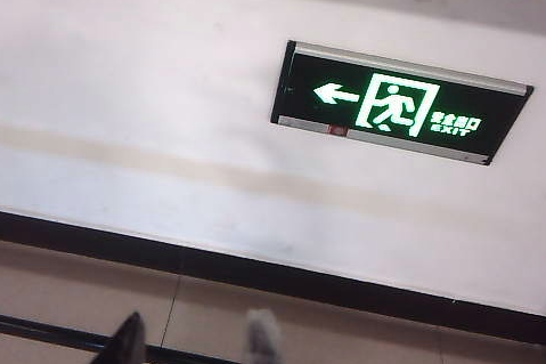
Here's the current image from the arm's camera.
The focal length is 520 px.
- max dimension of the green exit sign at 336,91: 36.9 cm
- farther target (the green exit sign at 336,91, the dark baseboard at 255,274): the dark baseboard
